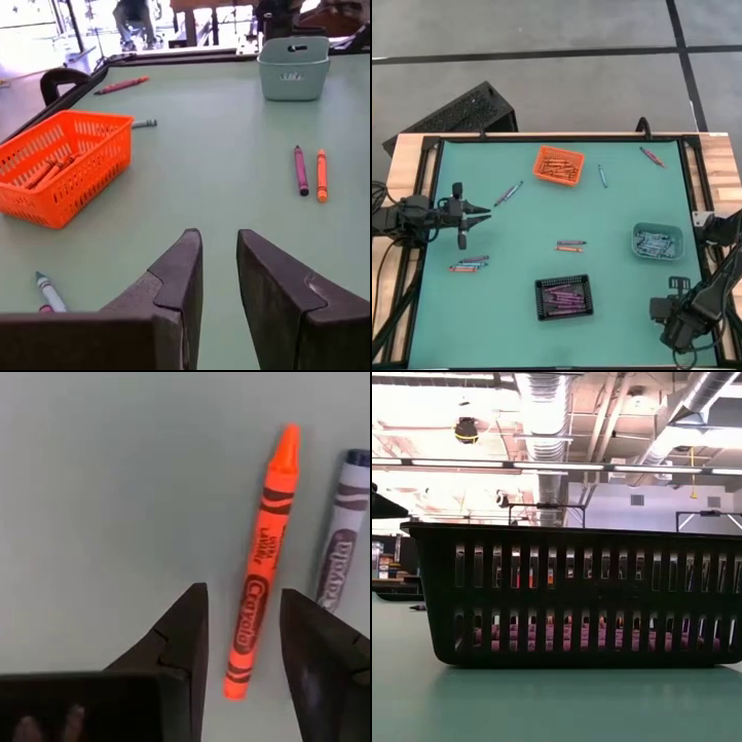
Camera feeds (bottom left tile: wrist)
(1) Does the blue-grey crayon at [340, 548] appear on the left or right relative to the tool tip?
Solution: right
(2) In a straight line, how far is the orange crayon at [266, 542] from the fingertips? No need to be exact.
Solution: Looks like 0.02 meters.
